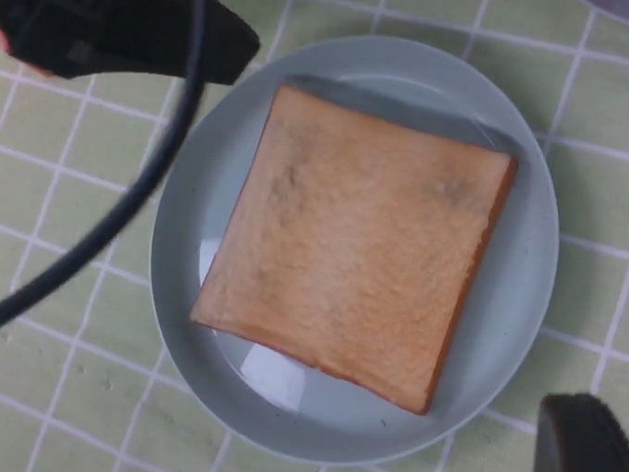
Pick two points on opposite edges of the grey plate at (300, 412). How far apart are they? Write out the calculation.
True span: about 18.6 cm
Edges: (175, 363), (534, 138)
Span in pixels = sqrt((534 - 175)^2 + (363 - 138)^2) = 424 px
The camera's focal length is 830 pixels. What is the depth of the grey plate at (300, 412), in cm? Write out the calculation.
Depth = focal length * true span / span in pixels = 830 * 18.6 / 424 = 36.4 cm
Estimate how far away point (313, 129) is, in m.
0.38
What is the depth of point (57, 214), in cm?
43.9
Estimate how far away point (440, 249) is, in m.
0.35
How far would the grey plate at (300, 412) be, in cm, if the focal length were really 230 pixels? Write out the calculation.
Depth = focal length * true span / span in pixels = 230 * 18.6 / 424 = 10.1 cm
